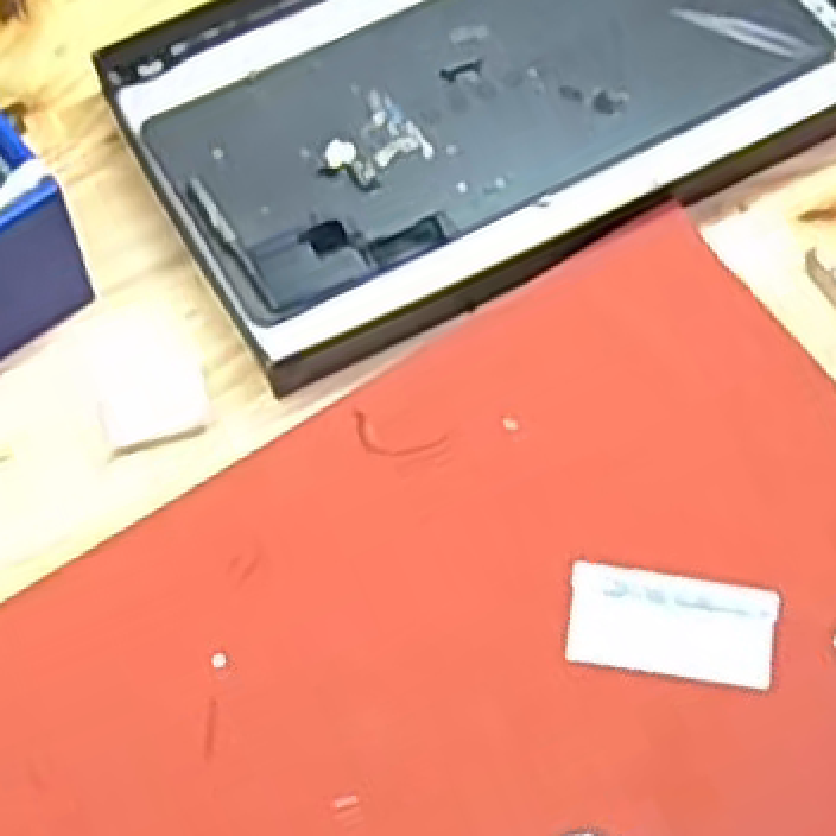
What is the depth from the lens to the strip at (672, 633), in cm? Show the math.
Edges: (568, 611), (775, 643)
Actual size across the line of sight ≈ 4.0 cm
Apparent size = √((775 - 568)² + (643 - 611)²) = 209 px
Focal length ≈ 1530 px
Depth = focal length × actual size / apparent size = 1530 × 4.0 / 209 = 29.3 cm
